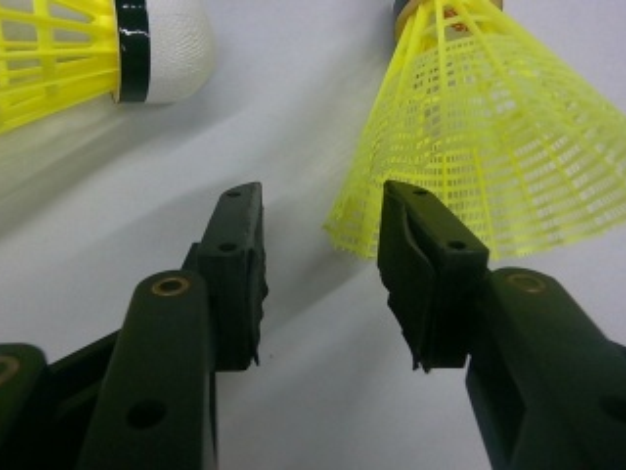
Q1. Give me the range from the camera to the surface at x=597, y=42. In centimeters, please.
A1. That's 14.6 cm.

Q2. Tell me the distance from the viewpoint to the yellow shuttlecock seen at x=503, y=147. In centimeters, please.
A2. Somewhere near 10.9 cm.

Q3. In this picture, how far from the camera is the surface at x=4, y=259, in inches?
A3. Roughly 4.0 in from the viewpoint.

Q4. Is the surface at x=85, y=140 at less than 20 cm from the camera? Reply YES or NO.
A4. YES.

